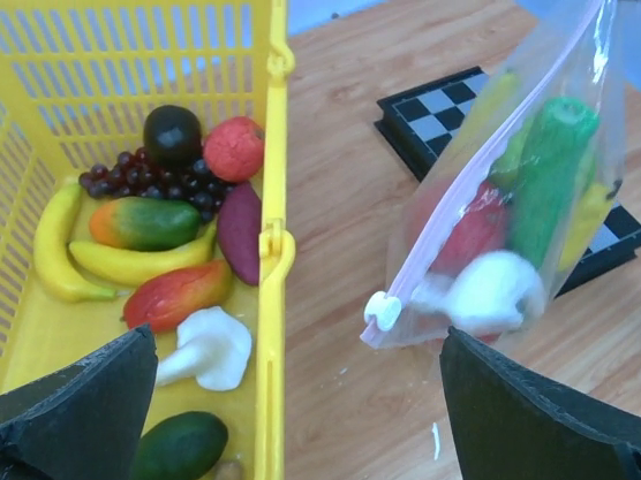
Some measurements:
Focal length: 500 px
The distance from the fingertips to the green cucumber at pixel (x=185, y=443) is 28.9 centimeters.
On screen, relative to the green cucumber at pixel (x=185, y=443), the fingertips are higher.
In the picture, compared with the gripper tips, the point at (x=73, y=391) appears lower.
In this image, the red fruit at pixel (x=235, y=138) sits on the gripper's left.
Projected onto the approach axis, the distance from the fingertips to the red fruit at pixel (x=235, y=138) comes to 35.3 centimeters.
